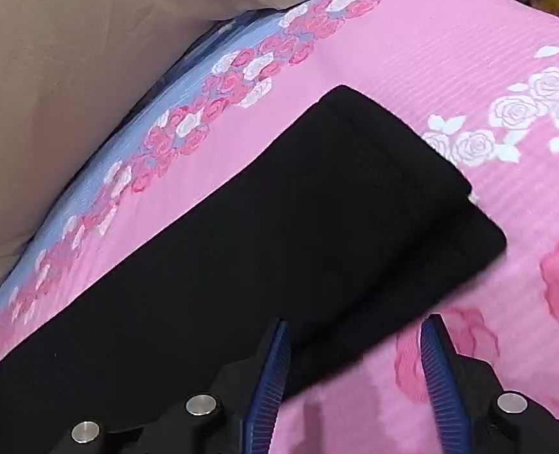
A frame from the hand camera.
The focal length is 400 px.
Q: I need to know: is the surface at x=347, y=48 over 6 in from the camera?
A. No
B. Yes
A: B
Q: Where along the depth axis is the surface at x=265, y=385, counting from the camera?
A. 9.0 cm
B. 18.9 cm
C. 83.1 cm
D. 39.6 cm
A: A
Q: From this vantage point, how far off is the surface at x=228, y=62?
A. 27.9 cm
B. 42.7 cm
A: B
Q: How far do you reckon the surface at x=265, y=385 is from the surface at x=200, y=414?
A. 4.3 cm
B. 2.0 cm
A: B
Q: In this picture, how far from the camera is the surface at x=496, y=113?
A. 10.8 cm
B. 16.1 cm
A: B
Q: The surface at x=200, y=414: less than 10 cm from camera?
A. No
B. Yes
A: B
